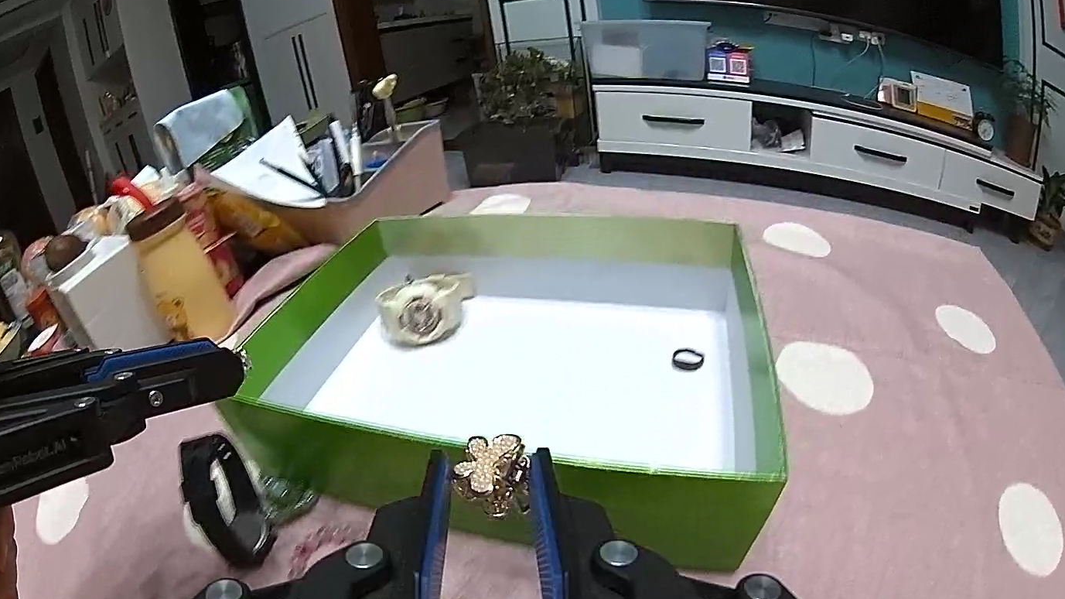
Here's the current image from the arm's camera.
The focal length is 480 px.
Prompt: If the two were slid sideways, each keeping its distance from the camera, until they overlapped in the picture, which of the cream watch or the flower charm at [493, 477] would be partly hidden?
Response: the cream watch

Prompt: If the photo is rotated 90 degrees clockwise, which ends up farther left: the cream watch or the flower charm?
Response: the flower charm

Prompt: When rendering a z-buffer whose values increase with distance from the camera, which has the larger value, the cream watch or the flower charm?
Response: the cream watch

